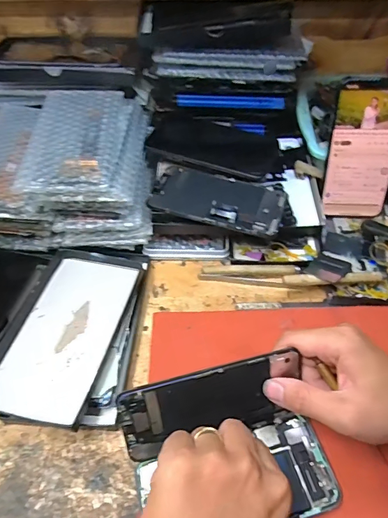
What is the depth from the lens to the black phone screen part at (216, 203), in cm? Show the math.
Edge pixels: (151, 194), (280, 226)
Real size across the view ≈ 14.7 cm
Apparent size = √((280 - 151)² + (226 - 194)²) = 133 px
Focal length ≈ 400 px
Distance from the camera = focal length · real size / apparent size = 400 · 14.7 / 133 = 44.2 cm
